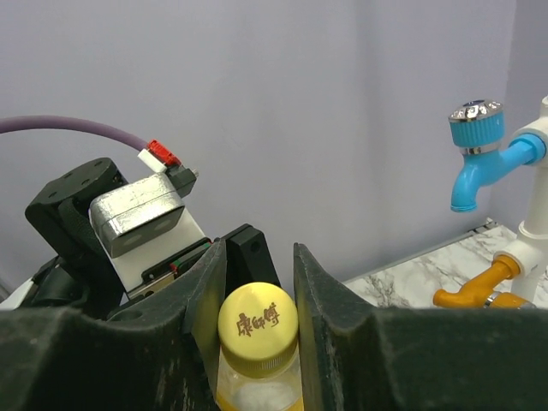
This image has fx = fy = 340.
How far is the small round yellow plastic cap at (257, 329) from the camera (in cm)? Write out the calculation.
Actual size ≈ 3.0 cm
Opposite edges: (257, 282), (257, 377)
Size in the image = 377 - 282 = 95 px
Depth = focal length × actual size / size in the image = 340 × 3.0 / 95 = 10.7 cm
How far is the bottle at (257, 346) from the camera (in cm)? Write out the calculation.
Actual size ≈ 2.5 cm
Opposite edges: (221, 346), (297, 346)
Size in the image = 297 - 221 = 76 px
Depth = focal length × actual size / size in the image = 340 × 2.5 / 76 = 11.2 cm
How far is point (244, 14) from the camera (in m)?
0.485
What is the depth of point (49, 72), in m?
0.458
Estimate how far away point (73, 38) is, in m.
0.447
